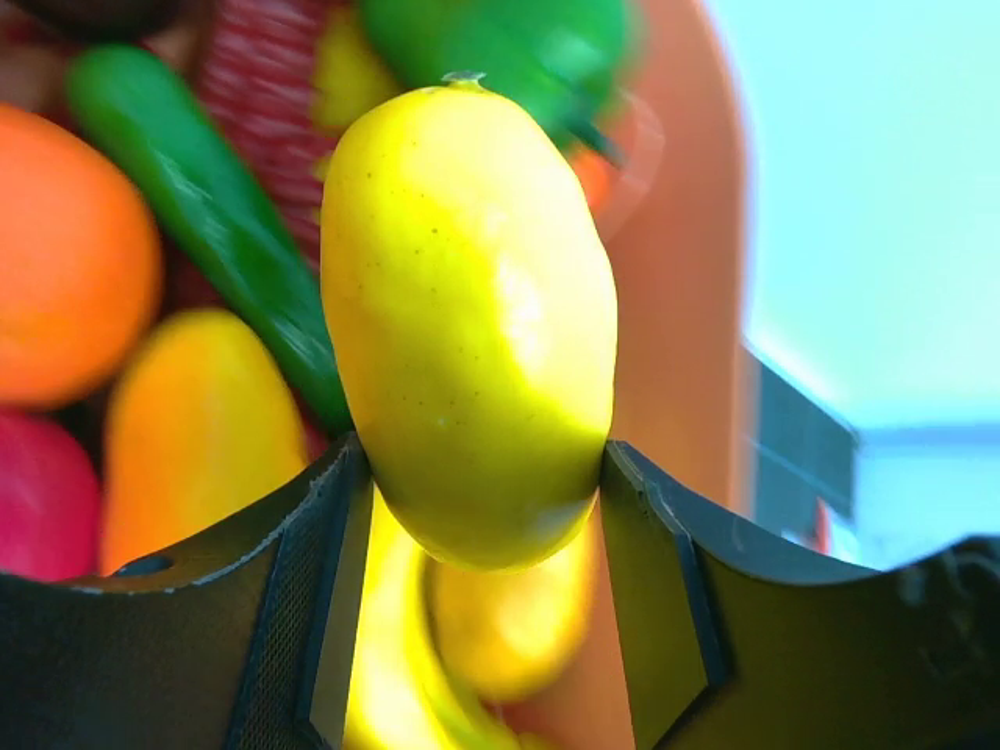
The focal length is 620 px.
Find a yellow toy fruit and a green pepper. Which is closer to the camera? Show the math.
Yellow toy fruit: pixel (471, 303), depth ≈ 10.3 cm
Green pepper: pixel (136, 110), depth ≈ 16.9 cm
Comparison: 10.3 < 16.9
Closer to the camera: yellow toy fruit
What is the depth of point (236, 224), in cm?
18.3
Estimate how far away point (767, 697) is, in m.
0.063
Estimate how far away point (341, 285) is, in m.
0.109
